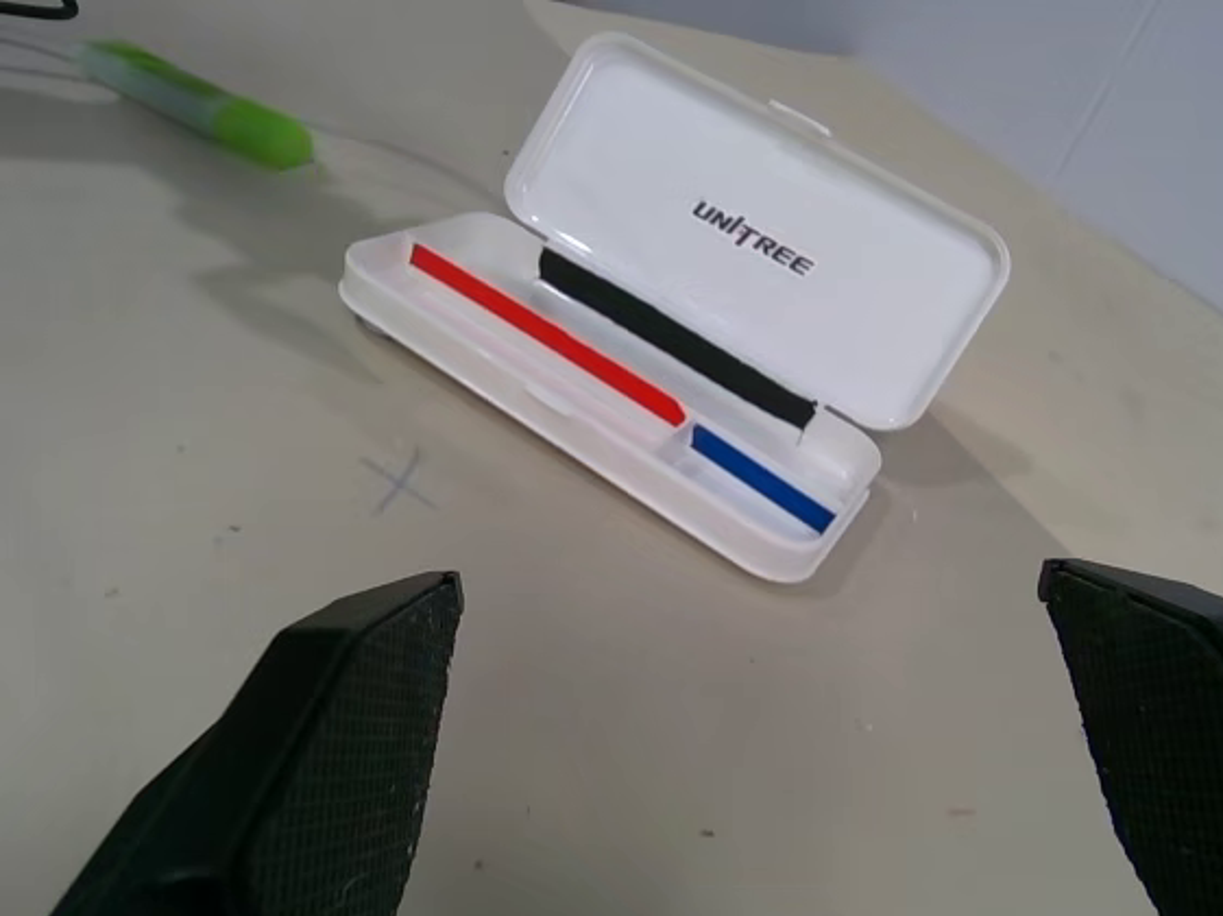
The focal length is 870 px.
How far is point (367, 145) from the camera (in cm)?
39.8
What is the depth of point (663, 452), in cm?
27.9
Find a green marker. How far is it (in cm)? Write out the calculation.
Pixel: (201, 101)
Endpoints: (82, 53), (312, 158)
Size in pixels = sqrt((312 - 82)^2 + (158 - 53)^2) = 253 px
Real size ≈ 10.1 cm
Distance from the camera = focal length * real size / size in pixels = 870 * 10.1 / 253 = 34.7 cm
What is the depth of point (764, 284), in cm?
29.3
